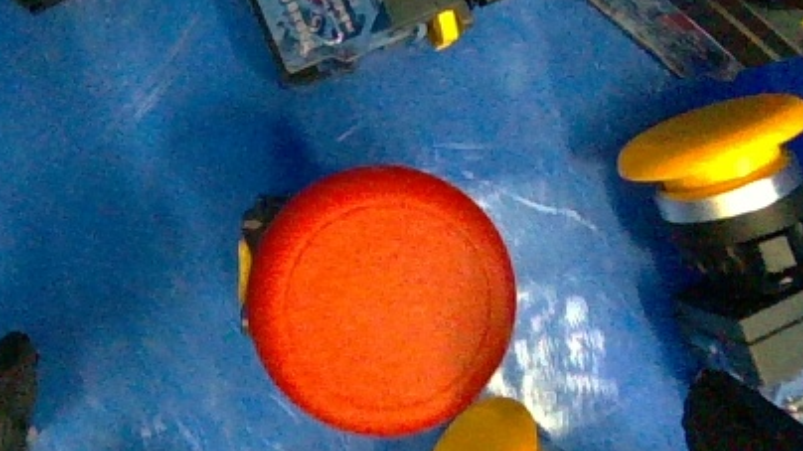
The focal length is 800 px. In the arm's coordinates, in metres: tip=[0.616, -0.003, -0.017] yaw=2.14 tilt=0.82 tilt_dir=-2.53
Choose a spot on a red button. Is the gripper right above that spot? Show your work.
Red button: pixel (378, 297)
Going straight down, the gripper lands at: (355, 369)
Gap right in the image ≈ 0.003 m
Gap up in the image ≈ 0.009 m
Image right, in the arm's axes = (cos(yaw), sin(yaw)) = (cos(2.14), sin(2.14)) = (-0.539, 0.842)
Image up, in the arm's axes = (-sin(yaw), cos(yaw)) = (-0.842, -0.539)
Move = gap right * image right + gap up * image up = 0.003 * (-0.539, 0.842) + 0.009 * (-0.842, -0.539) = (-0.009, -0.002) m
Target = tip + move = (0.616, -0.003) + (-0.009, -0.002) = (0.607, -0.005) m
Distance to move = sqrt((-0.009)^2 + (-0.002)^2) = 0.009 m
Lined up (within 0.02 m)? 0.009 < 0.02, so yes
